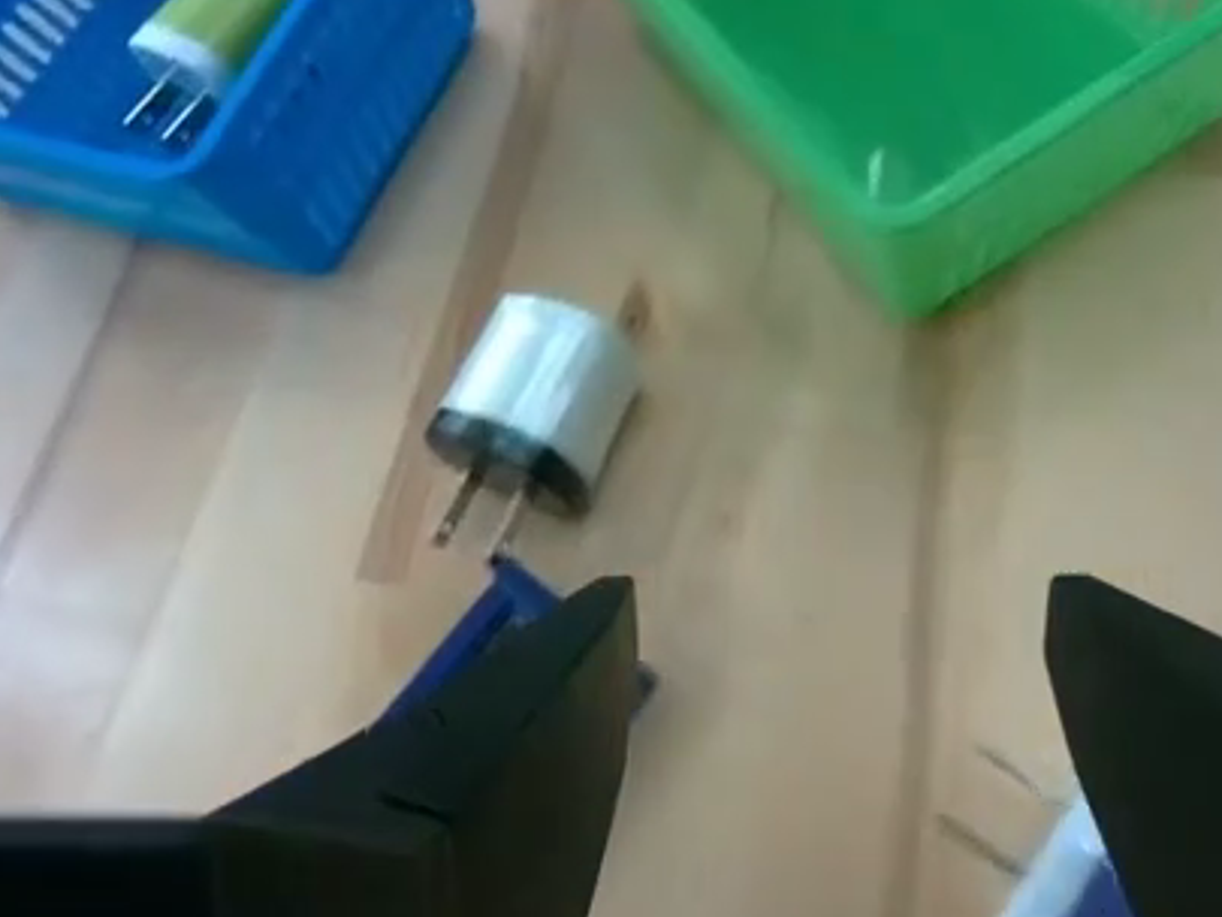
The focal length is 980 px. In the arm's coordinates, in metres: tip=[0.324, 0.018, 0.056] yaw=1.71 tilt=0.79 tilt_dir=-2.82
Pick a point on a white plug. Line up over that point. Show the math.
White plug: pixel (535, 405)
Where the gripper would land: (889, 710)
Offset right in the image ≈ -0.060 m
Offset up in the image ≈ 0.052 m
Image right, in the arm's axes = (cos(yaw), sin(yaw)) = (cos(1.71), sin(1.71)) = (-0.139, 0.990)
Image up, in the arm's axes = (-sin(yaw), cos(yaw)) = (-0.990, -0.139)
Move = offset right * image right + offset up * image up = -0.060 * (-0.139, 0.990) + 0.052 * (-0.990, -0.139) = (-0.043, -0.067) m
Goal = tip + move = (0.324, 0.018) + (-0.043, -0.067) = (0.281, -0.049) m
Distance to move = sqrt((-0.043)^2 + (-0.067)^2) = 0.080 m
Lined up to begin with (within 0.02 m)? 0.080 >= 0.02, so no
